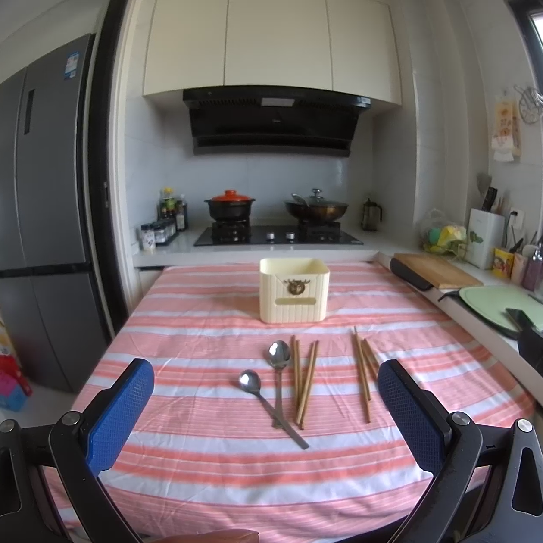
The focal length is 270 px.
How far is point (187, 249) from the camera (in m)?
1.058
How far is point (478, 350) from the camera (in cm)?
47.5
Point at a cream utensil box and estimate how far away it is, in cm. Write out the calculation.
Location: (294, 286)
Edge pixels: (259, 290), (328, 290)
Apparent size = 328 − 259 = 69 px
True size ≈ 16.0 cm
Depth = focal length × true size / apparent size = 270 × 16.0 / 69 = 62.6 cm
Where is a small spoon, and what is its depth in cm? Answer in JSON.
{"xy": [249, 380], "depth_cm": 42.7}
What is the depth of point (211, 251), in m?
1.030
